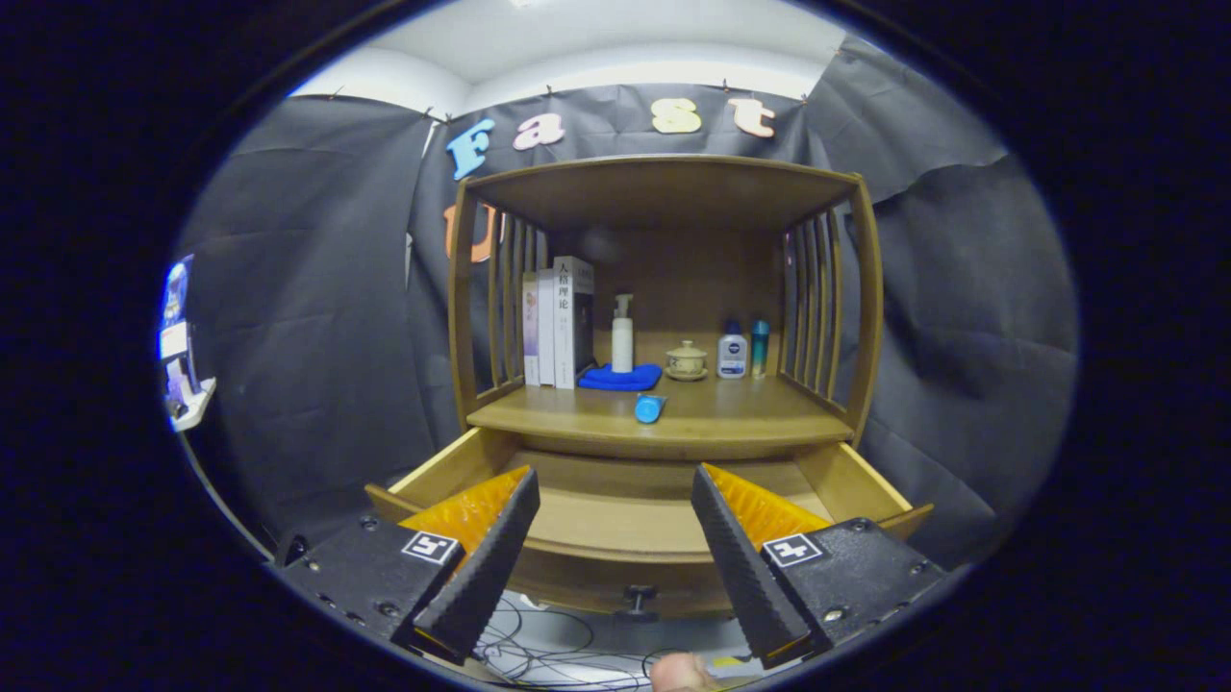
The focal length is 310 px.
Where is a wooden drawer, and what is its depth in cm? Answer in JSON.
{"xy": [617, 536], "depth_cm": 30.5}
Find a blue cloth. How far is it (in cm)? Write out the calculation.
Location: (639, 381)
Opposite edges: (582, 377), (660, 377)
Size in the image = 660 - 582 = 78 px
Real size ≈ 15.1 cm
Depth = focal length · real size / size in the image = 310 · 15.1 / 78 = 60.0 cm
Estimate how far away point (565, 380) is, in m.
0.572
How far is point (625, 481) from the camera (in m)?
0.434
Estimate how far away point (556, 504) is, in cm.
36.5
